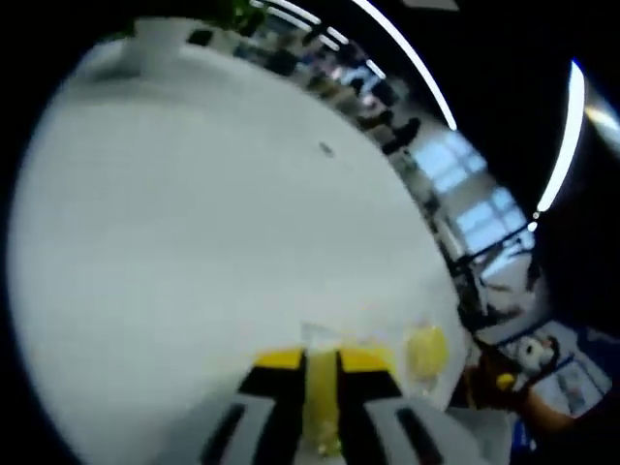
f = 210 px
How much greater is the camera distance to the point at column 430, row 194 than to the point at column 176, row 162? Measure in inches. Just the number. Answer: 143.4
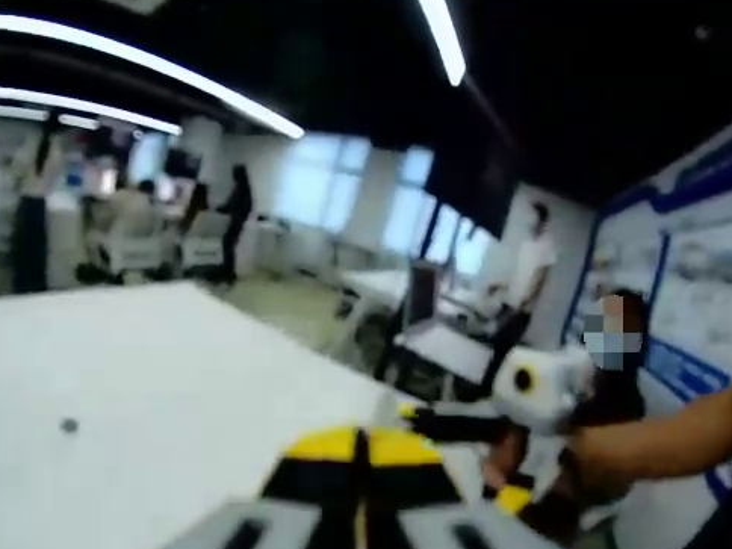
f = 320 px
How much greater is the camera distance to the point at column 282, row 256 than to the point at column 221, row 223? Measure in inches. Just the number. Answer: 56.3
